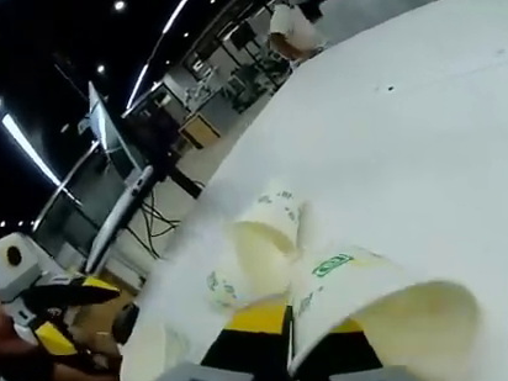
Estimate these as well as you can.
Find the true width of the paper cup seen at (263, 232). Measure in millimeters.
65 millimeters
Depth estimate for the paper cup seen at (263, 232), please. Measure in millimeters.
249 millimeters
